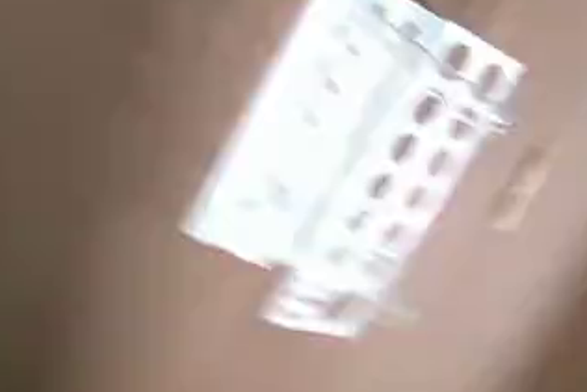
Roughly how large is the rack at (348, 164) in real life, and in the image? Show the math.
Actual size ≈ 23.8 cm
Edge pixels: (284, 266), (435, 14)
Size in the image = √((435 − 284)² + (266 − 14)²) = 294 px
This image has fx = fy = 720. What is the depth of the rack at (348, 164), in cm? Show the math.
Distance from the camera = focal length × actual size / size in the image = 720 × 23.8 / 294 = 58.3 cm
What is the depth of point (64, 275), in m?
0.514
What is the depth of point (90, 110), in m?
0.449
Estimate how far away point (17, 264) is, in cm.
48.9
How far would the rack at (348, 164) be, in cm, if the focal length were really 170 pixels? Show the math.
Distance from the camera = focal length × actual size / size in the image = 170 × 23.8 / 294 = 13.8 cm
